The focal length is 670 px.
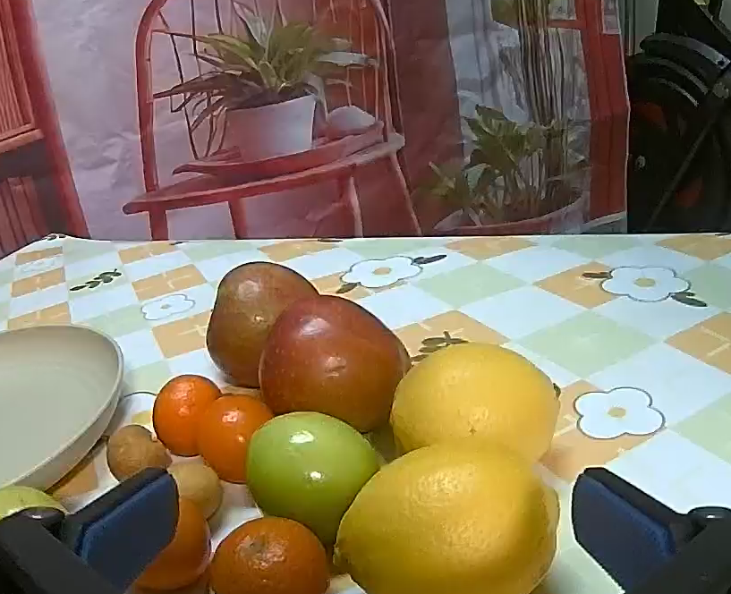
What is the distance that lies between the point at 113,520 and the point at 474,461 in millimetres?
108

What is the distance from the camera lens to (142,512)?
11.5 centimetres

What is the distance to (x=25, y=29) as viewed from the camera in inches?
31.22

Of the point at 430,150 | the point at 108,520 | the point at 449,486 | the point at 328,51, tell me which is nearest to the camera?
the point at 108,520

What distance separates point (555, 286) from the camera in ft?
1.330

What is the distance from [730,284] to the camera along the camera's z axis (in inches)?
14.56

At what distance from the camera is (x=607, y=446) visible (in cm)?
25.7

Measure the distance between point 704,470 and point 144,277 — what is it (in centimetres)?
44.4

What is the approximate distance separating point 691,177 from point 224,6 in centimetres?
95.1

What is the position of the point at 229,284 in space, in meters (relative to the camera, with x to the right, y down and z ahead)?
(-0.069, -0.006, 0.336)

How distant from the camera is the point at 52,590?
67 mm

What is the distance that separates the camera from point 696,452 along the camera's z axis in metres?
0.240

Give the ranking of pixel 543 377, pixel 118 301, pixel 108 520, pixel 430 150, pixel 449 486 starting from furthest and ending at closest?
pixel 430 150 → pixel 118 301 → pixel 543 377 → pixel 449 486 → pixel 108 520

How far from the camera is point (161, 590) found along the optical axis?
21.7 centimetres

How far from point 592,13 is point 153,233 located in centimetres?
89.2

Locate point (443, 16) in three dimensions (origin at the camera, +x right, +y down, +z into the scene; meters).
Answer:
(0.129, -0.469, 1.045)

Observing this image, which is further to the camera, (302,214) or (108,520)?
(302,214)

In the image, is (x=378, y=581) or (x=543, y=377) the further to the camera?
(x=543, y=377)

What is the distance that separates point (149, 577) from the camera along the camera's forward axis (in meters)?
0.208

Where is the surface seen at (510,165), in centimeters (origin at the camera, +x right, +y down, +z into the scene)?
(26.3, -24.1, 118.5)

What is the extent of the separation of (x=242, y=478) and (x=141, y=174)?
776 mm

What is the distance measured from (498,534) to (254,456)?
9.8 centimetres

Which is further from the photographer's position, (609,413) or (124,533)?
(609,413)
